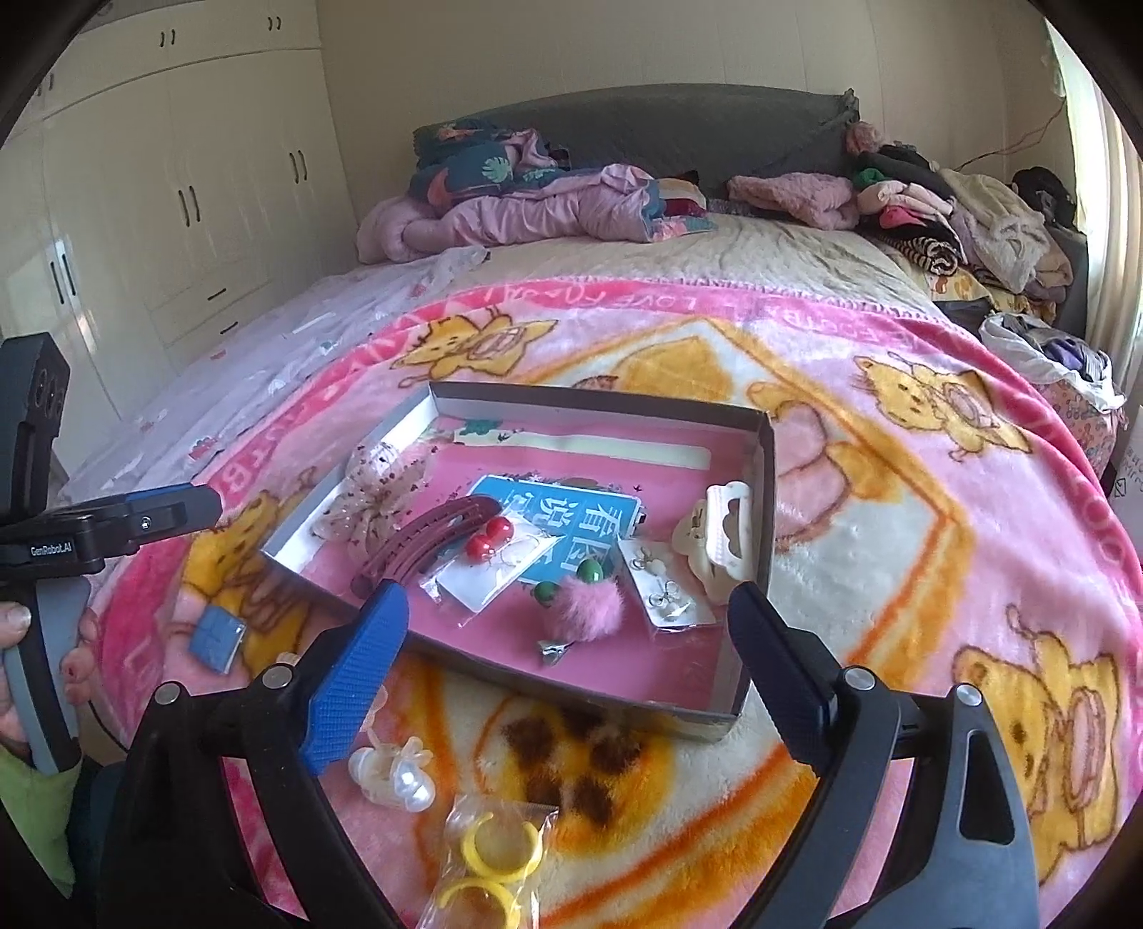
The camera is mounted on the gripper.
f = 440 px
Between the blue card at pixel [589, 520] and the fluffy pink pompom clip at pixel [585, 611], which is at greater depth?
The blue card
What's the actual width across the fluffy pink pompom clip at pixel [585, 611]? No need to be exact. Spell it out.
Four centimetres
What's the depth of the blanket at pixel [942, 527] in this frame? No need to be exact. Spell it out.
Twenty-two centimetres
